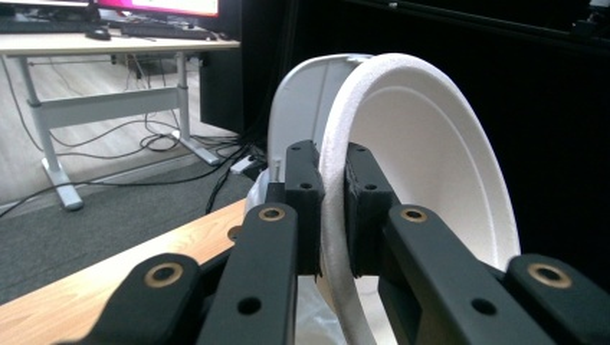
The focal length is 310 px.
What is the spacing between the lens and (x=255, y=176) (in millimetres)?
1908

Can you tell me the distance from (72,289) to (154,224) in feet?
3.565

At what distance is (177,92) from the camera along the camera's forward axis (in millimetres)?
1972

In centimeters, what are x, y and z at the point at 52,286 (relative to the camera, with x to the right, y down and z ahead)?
(-36.4, 16.4, 44.6)

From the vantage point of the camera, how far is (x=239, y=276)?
5.7 centimetres

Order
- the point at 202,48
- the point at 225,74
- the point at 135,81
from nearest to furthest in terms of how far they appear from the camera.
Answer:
the point at 202,48, the point at 225,74, the point at 135,81

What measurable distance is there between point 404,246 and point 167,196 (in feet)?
5.773

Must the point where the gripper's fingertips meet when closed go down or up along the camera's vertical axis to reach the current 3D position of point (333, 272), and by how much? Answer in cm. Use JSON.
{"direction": "down", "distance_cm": 2.7}

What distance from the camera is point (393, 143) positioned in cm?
18.6

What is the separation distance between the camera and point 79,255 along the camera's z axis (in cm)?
124.9

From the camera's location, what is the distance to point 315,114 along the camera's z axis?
0.297 m

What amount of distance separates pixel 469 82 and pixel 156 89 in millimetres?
1681

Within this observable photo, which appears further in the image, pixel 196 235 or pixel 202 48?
pixel 202 48

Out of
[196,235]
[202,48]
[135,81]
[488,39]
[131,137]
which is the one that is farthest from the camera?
[135,81]

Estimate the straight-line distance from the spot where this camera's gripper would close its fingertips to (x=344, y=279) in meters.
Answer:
0.036

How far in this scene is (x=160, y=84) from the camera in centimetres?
262.8

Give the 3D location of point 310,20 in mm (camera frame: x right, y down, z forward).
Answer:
(25, -744, 1522)

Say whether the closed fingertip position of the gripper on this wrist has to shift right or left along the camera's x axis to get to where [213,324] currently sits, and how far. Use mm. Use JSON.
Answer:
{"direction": "left", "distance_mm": 24}

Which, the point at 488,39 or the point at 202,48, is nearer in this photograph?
the point at 488,39

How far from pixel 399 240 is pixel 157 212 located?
1.656 meters

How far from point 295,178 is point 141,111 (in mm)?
2056

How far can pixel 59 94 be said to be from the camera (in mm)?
2540

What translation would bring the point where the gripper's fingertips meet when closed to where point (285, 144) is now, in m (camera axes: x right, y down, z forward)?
(-0.028, -0.028, 0.182)

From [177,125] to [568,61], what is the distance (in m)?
2.279

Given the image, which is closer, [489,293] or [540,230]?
[489,293]

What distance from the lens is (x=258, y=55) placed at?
5.693 ft

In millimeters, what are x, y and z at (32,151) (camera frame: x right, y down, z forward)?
(-1583, -123, 1798)
